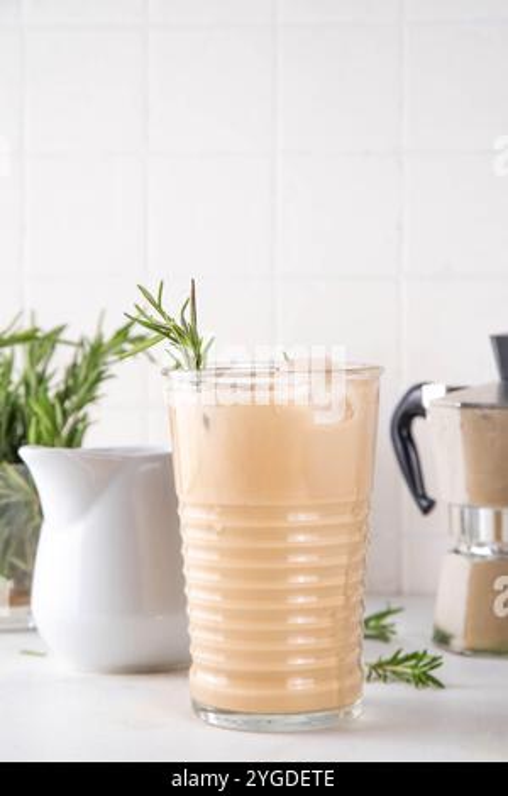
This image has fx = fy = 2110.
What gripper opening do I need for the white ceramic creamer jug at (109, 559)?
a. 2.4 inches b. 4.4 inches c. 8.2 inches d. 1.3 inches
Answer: a
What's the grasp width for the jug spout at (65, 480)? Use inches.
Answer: 1.2 inches.
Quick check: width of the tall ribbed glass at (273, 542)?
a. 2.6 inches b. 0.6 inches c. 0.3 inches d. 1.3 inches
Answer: a
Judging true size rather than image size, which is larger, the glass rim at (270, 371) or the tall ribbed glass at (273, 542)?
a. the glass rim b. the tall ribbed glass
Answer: b
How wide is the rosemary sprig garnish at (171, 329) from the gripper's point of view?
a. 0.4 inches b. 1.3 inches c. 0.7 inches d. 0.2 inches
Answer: b
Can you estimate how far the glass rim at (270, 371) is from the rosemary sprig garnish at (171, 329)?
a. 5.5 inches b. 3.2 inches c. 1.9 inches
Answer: c
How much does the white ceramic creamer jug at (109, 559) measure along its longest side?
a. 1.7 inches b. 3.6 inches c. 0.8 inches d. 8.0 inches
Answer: b
